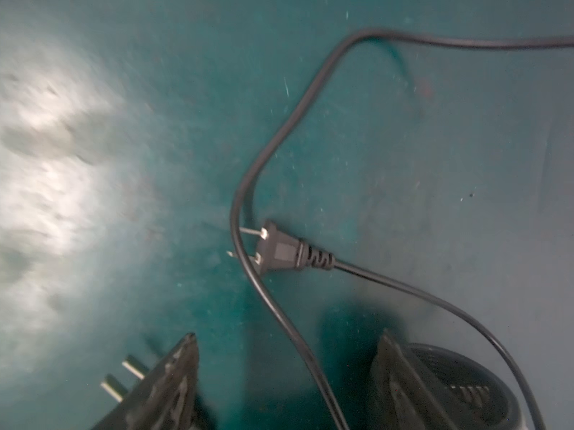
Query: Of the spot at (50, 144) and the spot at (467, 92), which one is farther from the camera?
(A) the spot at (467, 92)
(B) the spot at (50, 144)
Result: A
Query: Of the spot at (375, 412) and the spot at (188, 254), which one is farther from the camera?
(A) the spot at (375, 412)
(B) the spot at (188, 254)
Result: B
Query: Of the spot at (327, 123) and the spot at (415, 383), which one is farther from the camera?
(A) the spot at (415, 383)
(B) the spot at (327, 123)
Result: B
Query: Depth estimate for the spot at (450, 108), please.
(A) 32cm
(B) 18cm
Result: B
